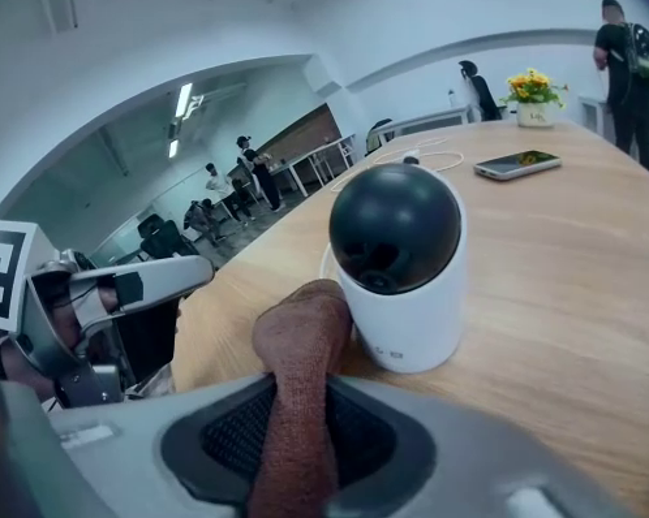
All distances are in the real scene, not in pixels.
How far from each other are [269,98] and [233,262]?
4538mm

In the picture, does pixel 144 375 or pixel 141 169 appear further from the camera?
pixel 141 169

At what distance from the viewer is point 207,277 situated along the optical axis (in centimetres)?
13.9

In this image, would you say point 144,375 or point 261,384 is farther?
point 144,375

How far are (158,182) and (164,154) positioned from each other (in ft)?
2.799

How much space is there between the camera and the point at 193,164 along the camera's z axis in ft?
15.948

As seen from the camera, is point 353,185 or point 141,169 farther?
point 141,169

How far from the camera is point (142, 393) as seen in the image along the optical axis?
114.0 centimetres

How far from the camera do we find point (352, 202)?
84 mm

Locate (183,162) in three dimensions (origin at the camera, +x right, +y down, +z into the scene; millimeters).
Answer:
(-4012, -2934, 4625)

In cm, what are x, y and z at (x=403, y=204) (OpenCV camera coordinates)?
(3.1, -2.1, 7.4)

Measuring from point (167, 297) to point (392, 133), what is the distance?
335.1 centimetres

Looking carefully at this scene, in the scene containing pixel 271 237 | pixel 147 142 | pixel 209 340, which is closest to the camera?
pixel 209 340

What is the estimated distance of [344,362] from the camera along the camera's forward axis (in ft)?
0.456

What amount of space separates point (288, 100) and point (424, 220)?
444.6 cm

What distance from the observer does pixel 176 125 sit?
121.05 inches

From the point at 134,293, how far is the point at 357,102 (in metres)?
3.703

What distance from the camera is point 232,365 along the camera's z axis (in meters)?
0.173

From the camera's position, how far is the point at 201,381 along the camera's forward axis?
16.7 centimetres

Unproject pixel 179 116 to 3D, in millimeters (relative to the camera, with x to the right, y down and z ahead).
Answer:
(-2758, -2918, 2852)

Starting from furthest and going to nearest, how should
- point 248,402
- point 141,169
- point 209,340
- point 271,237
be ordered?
point 141,169
point 271,237
point 209,340
point 248,402

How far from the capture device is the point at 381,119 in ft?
8.948

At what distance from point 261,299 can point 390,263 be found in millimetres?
211
